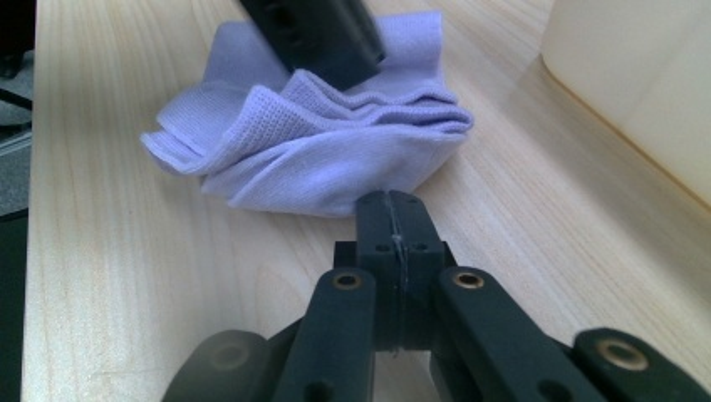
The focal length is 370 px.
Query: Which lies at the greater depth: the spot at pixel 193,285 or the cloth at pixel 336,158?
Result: the spot at pixel 193,285
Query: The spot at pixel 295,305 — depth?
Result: 10.7 centimetres
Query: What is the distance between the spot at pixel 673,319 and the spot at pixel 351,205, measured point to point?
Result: 9.1 centimetres
